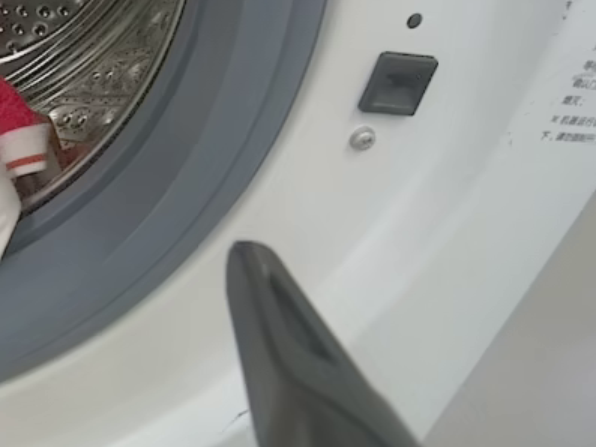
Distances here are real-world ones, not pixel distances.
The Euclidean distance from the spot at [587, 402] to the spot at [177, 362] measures 726 mm.
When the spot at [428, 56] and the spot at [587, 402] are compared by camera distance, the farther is the spot at [587, 402].
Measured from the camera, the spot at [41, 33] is 527 mm away.
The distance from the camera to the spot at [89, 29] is 512 mm.
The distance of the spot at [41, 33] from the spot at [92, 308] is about 330 mm.
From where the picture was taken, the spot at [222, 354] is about 320 mm away.
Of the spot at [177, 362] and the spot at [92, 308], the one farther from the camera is the spot at [177, 362].
